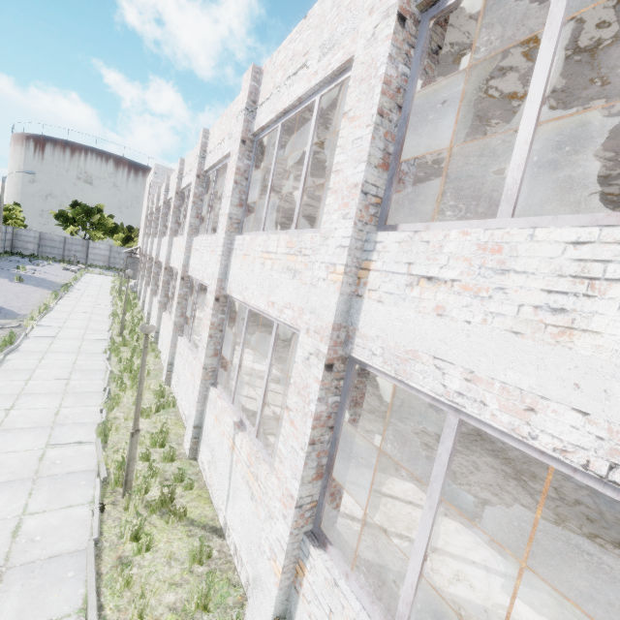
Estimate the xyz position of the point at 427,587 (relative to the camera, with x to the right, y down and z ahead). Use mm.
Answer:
(1523, 3592, 4012)

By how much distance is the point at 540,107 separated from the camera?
2.12m

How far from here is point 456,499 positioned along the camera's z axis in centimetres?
596

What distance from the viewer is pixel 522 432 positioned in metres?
1.89

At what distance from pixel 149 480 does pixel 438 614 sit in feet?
17.5

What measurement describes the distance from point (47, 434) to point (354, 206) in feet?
28.9

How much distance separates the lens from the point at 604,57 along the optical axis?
11.6 ft

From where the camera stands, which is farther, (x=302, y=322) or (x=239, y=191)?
(x=239, y=191)

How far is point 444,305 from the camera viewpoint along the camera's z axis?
2.42 metres

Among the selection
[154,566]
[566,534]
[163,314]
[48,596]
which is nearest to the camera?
[48,596]

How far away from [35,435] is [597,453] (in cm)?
991

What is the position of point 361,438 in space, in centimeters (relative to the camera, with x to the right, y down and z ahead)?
(128, 316, 763)

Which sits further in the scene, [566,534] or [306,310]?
[566,534]

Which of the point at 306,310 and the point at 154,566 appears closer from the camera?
the point at 306,310

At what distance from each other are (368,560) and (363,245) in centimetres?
422

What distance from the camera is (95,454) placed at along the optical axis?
6.97 meters

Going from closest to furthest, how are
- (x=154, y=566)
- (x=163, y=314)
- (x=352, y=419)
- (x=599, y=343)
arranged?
(x=599, y=343) < (x=352, y=419) < (x=154, y=566) < (x=163, y=314)

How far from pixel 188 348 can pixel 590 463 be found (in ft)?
31.9

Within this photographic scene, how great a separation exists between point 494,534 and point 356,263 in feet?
17.6

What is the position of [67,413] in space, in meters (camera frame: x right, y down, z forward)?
(-6.53, 2.77, 8.34)

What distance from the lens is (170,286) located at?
48.4ft

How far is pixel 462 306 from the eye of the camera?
2.30 meters

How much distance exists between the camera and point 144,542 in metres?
4.93
